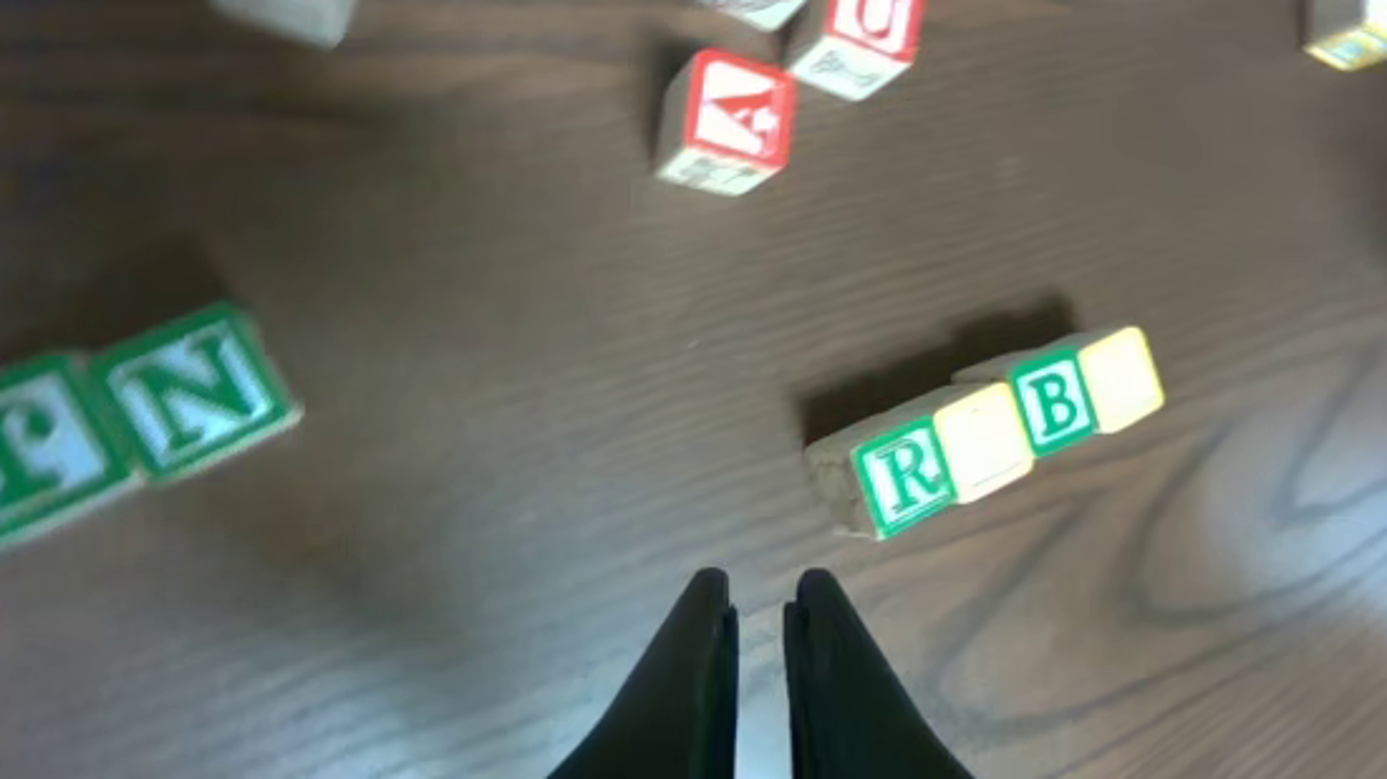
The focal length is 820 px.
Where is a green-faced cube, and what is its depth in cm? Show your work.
Location: (190, 384)
Edges: (162, 327), (229, 452)
Size in pixels = sqrt((229 - 162)**2 + (452 - 327)**2) = 142 px
Real size ~ 3.0 cm
Depth = focal length * real size / size in pixels = 820 * 3.0 / 142 = 17.3 cm
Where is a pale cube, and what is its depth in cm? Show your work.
Location: (853, 46)
Edges: (809, 5), (913, 57)
Size in pixels = sqrt((913 - 809)**2 + (57 - 5)**2) = 116 px
Real size ~ 3.6 cm
Depth = focal length * real size / size in pixels = 820 * 3.6 / 116 = 25.4 cm
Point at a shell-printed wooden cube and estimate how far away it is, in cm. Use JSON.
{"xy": [1363, 8], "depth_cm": 36.0}
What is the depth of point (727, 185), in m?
0.249
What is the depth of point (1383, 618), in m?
0.362
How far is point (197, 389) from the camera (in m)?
0.172
